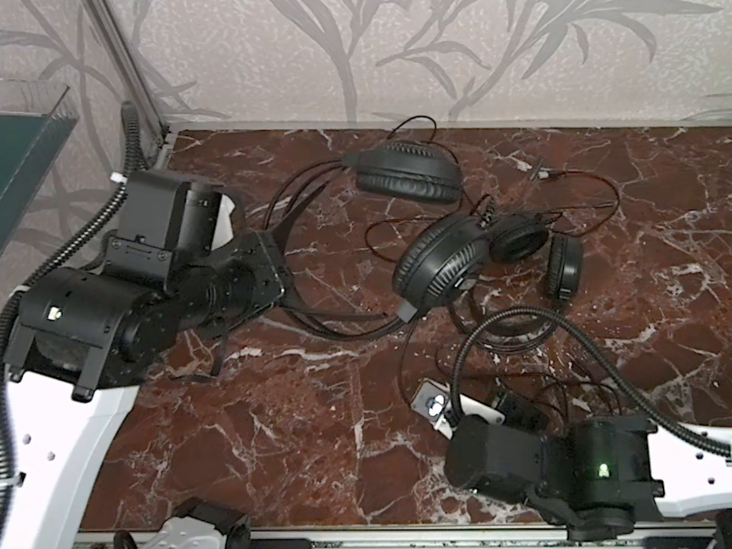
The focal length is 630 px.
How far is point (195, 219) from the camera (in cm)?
47.0
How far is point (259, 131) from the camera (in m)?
1.233
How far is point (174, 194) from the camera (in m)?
0.447
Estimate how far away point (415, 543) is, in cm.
78.2
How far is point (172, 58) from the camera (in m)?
1.145
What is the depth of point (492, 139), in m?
1.221
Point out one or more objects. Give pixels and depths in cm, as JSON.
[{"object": "small headphones black cable", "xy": [543, 174], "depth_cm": 115.1}]
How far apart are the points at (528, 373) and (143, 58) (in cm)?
86.7
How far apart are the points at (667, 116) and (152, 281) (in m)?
1.106
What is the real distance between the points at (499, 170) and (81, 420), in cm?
88.1
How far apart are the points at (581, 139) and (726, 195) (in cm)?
27.9
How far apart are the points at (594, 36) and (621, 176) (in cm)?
26.0
